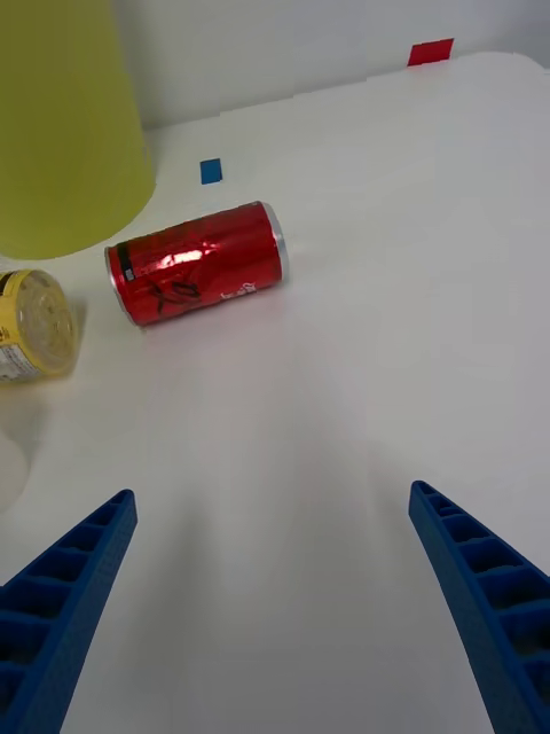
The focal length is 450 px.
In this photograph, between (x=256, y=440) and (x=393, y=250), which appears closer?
(x=256, y=440)

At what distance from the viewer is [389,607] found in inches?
7.41

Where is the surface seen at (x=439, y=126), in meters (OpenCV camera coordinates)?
(0.145, -0.211, 0.389)

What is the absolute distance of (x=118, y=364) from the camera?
0.284 m

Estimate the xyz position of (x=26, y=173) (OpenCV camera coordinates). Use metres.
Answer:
(-0.166, -0.131, 0.300)

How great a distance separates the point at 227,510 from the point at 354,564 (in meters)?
0.065

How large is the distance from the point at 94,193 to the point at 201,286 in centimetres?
13.7

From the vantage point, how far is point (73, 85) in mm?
281

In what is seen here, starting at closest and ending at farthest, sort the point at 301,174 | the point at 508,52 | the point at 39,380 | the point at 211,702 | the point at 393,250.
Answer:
the point at 211,702 < the point at 39,380 < the point at 393,250 < the point at 301,174 < the point at 508,52

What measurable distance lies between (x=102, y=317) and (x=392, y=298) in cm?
19.5

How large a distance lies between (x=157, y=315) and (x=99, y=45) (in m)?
0.182

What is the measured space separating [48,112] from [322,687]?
1.131 ft

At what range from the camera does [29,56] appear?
25.5 centimetres

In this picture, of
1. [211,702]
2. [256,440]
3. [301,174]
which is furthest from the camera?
[301,174]

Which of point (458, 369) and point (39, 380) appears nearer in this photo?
point (458, 369)

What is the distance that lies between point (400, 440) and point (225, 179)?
0.275m

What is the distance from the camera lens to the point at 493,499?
0.680 feet

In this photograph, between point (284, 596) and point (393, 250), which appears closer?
point (284, 596)

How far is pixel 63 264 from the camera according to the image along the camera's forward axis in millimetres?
350

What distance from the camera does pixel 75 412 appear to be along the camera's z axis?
26.7cm

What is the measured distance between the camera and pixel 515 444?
0.723 ft

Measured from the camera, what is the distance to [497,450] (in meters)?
0.220

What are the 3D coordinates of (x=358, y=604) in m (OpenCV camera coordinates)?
(0.036, 0.101, 0.190)
